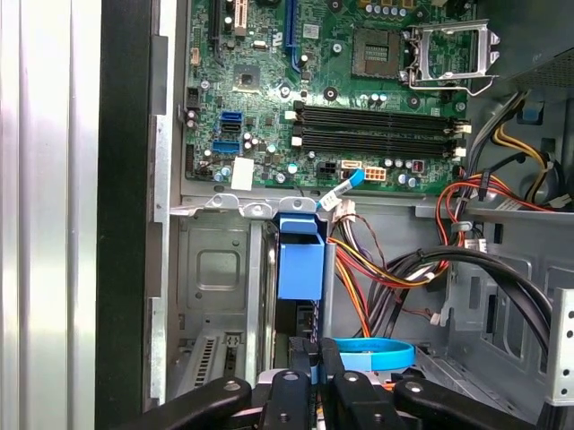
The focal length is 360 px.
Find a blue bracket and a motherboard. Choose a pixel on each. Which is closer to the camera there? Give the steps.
Blue bracket: at (301, 244), depth ~ 16.6 cm
Motherboard: at (298, 90), depth ~ 30.0 cm
Comparison: 16.6 < 30.0
Closer to the camera: blue bracket
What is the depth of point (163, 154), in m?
0.15
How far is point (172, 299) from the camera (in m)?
0.29
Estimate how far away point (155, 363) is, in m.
0.15
